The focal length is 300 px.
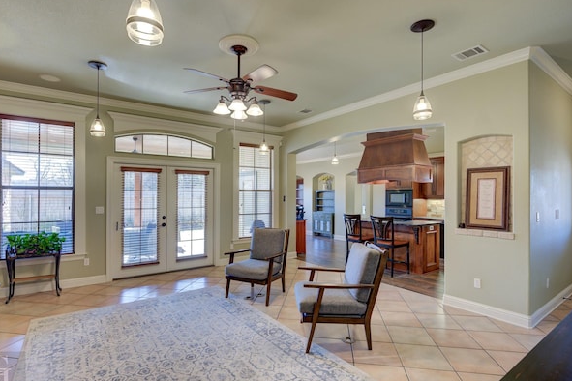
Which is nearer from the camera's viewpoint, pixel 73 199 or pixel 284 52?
pixel 284 52

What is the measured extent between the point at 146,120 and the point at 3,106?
1846 millimetres

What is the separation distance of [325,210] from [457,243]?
7.24 meters

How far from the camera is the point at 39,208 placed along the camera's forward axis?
435cm

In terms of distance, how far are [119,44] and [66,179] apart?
2.56m

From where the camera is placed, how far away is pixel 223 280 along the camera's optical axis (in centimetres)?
495

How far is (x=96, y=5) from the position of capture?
244 centimetres

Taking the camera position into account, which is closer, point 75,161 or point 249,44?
point 249,44

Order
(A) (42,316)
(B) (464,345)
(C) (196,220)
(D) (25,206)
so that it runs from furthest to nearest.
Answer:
(C) (196,220) > (D) (25,206) > (A) (42,316) > (B) (464,345)

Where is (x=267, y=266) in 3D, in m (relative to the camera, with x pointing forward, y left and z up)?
(3.98, 0.24, -1.00)

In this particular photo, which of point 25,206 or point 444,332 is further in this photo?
point 25,206

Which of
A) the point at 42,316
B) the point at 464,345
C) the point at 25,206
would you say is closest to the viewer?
the point at 464,345

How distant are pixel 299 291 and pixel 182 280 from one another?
107 inches

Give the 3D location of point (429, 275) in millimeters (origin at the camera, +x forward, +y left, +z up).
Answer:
(5493, -2572, -1523)

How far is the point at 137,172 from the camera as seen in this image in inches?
203

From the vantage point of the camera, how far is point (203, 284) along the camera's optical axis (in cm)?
474

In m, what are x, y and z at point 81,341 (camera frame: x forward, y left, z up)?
(2.83, 1.93, -1.43)

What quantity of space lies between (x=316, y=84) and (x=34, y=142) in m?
4.16

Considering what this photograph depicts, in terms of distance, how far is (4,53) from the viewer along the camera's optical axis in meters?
3.28

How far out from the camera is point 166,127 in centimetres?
544

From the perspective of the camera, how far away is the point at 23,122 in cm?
428

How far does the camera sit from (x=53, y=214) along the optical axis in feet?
14.6

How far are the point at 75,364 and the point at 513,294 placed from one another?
4.32 m
